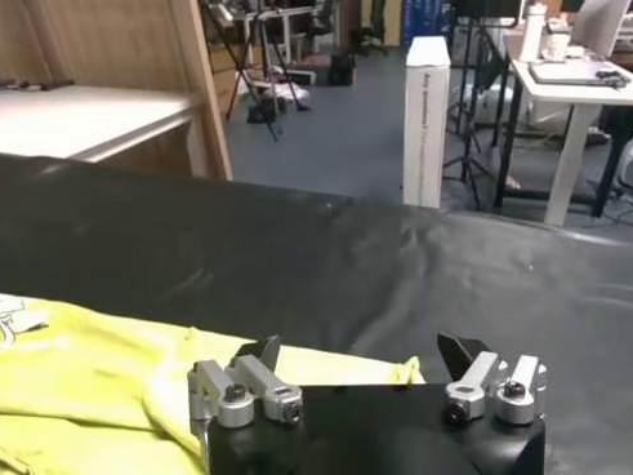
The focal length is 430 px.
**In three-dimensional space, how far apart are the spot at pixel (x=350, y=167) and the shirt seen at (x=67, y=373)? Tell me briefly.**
Somewhere around 2.63 meters.

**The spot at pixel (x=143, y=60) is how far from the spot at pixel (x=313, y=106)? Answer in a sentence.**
I'd say 2.83 meters.

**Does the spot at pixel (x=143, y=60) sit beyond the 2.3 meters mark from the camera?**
nope

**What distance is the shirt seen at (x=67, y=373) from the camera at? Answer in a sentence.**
That's 0.37 meters.

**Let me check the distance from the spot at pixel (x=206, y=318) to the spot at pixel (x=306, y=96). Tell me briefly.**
Roughly 4.43 meters.

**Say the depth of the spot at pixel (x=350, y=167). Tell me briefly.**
Somewhere near 2.90 meters.

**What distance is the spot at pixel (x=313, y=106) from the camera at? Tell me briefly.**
4.29 meters.

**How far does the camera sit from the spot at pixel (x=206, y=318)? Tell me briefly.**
0.44 meters, roughly.

